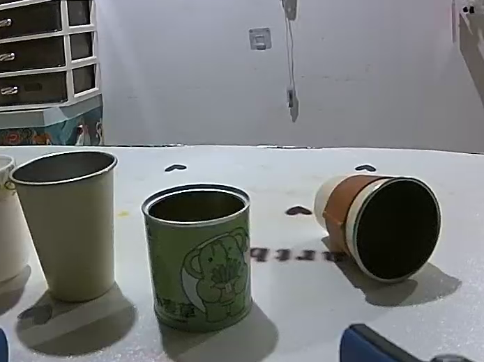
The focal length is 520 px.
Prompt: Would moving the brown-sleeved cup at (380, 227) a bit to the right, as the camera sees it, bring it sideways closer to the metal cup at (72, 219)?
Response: No

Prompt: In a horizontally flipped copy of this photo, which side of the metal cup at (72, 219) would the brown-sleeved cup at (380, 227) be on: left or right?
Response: Left

